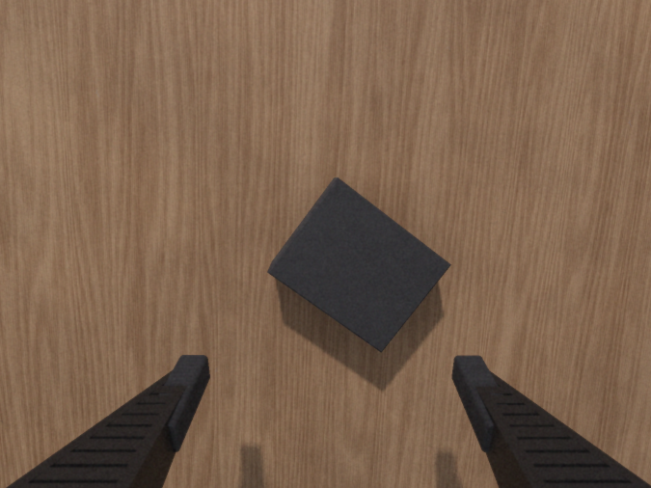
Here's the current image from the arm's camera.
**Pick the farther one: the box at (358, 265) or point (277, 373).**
point (277, 373)

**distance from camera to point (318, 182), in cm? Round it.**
19 centimetres

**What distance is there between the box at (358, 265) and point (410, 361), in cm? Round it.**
7 centimetres

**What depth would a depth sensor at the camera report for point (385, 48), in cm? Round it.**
18 centimetres

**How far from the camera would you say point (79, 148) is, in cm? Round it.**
18 centimetres

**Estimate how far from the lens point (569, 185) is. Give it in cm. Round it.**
19 centimetres

